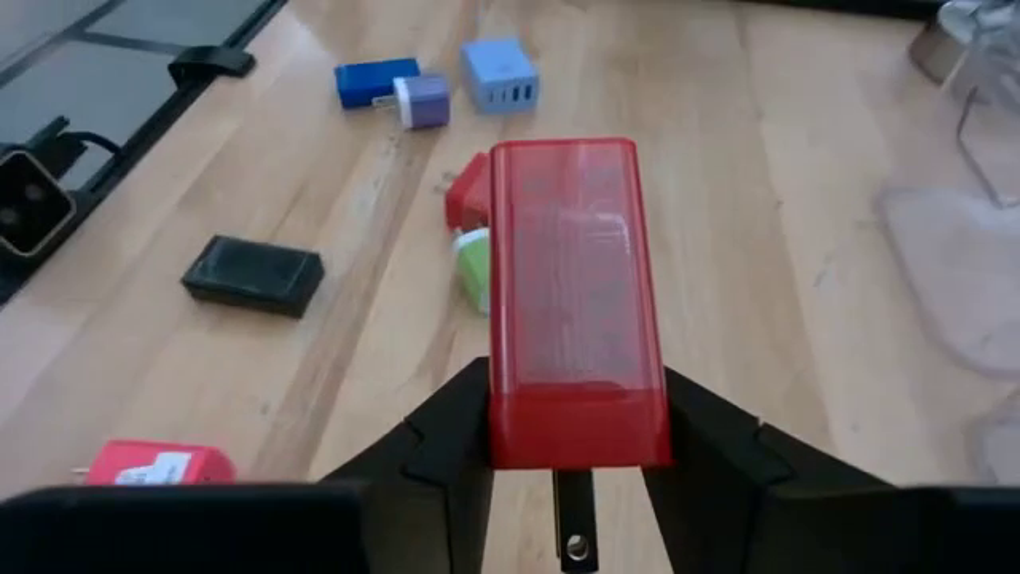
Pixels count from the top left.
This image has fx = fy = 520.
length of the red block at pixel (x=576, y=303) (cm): 5
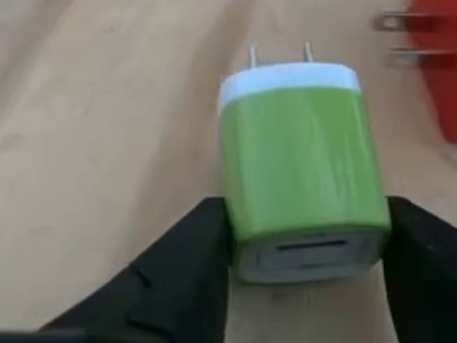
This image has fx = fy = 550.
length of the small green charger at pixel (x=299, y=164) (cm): 4
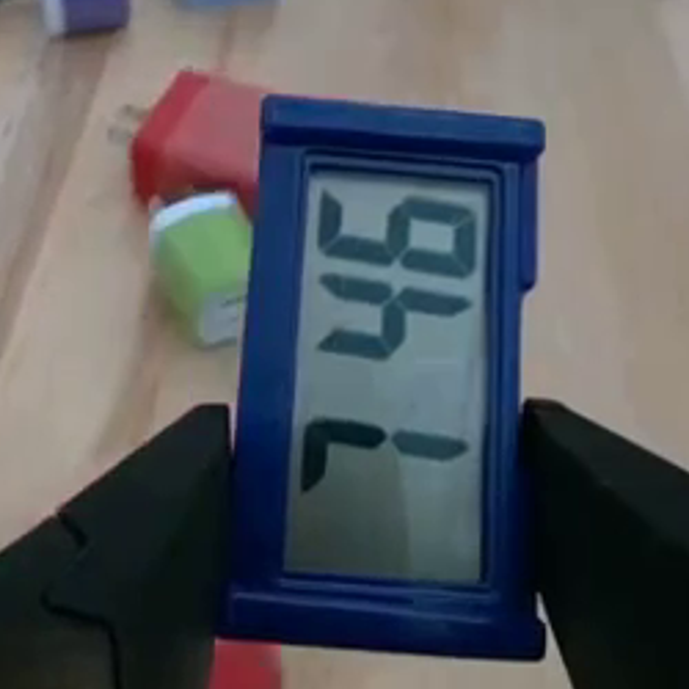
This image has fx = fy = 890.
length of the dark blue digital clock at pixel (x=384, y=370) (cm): 6
